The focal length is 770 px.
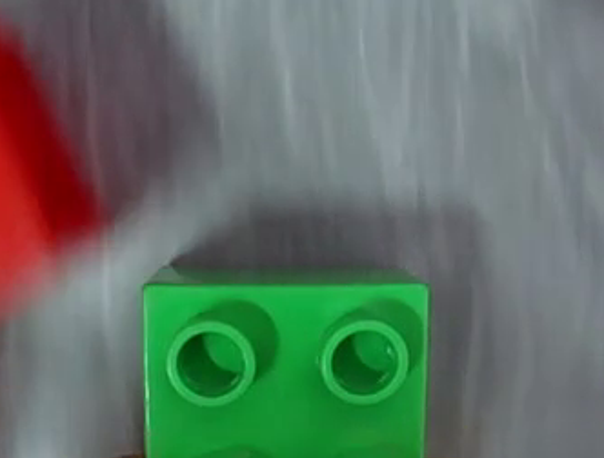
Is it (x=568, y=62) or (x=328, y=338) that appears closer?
(x=328, y=338)

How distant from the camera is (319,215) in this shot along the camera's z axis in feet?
0.335

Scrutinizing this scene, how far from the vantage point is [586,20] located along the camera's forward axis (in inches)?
4.06

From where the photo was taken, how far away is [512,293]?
104mm

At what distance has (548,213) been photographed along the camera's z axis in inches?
4.10

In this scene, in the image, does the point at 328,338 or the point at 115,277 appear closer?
the point at 328,338

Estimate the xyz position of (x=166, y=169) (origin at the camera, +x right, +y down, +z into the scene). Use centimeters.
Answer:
(-1.8, -0.8, 10.1)

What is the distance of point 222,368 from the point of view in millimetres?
82

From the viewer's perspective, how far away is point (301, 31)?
0.101m

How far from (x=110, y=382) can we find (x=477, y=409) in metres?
0.051

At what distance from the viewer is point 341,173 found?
102mm

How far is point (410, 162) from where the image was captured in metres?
0.103

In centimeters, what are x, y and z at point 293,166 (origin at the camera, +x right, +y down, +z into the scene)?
(-0.1, -0.8, 10.2)

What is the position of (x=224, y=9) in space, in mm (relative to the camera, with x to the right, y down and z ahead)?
(-10, -29, 100)

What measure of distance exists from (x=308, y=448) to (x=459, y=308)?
0.033 m

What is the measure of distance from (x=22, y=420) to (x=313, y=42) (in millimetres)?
67

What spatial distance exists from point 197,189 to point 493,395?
0.165 feet

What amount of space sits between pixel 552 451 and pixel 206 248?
59 millimetres

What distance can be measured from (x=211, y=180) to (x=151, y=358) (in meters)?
0.029

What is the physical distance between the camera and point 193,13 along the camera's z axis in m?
0.100
